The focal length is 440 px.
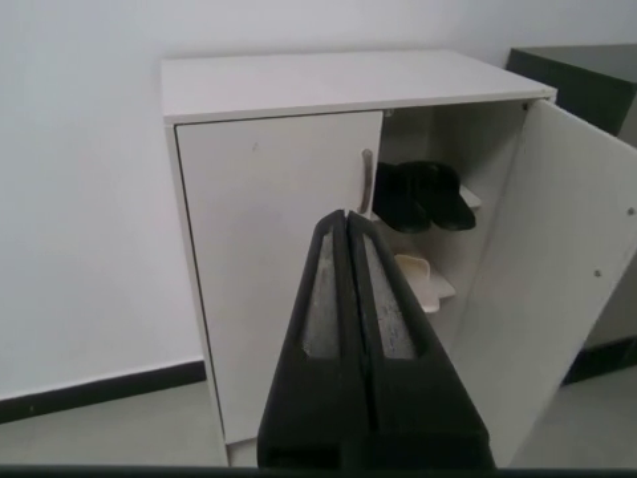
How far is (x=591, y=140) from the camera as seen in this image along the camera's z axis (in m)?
0.44

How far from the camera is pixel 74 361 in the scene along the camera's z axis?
2.482 feet

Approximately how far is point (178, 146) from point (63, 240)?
36.7cm

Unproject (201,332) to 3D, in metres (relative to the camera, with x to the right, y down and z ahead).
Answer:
(-0.133, 0.106, 0.492)

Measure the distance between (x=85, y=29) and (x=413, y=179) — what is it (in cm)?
44.5

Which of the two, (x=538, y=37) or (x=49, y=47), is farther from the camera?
(x=538, y=37)

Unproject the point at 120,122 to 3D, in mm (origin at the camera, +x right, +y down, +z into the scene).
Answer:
(-258, -151, 567)

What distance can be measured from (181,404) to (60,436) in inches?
8.32

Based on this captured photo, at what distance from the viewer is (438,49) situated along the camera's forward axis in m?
0.63

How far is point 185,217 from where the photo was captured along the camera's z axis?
16.15 inches

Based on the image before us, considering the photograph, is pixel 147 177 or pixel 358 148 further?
pixel 147 177

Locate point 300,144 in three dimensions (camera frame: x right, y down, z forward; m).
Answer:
(-0.017, -0.089, 0.411)

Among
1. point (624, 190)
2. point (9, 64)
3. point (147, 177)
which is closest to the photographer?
point (624, 190)

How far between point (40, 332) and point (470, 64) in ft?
2.50

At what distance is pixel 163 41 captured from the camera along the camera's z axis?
1.752 feet

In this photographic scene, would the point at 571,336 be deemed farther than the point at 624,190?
Yes

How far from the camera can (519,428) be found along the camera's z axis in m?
0.64

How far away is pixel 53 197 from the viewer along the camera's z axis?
0.59 meters

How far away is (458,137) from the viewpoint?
64.4cm

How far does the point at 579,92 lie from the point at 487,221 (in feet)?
0.67

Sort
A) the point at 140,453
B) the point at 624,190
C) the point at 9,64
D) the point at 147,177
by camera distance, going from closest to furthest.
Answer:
the point at 624,190, the point at 9,64, the point at 147,177, the point at 140,453

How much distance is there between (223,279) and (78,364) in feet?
1.55

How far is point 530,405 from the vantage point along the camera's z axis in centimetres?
60.9
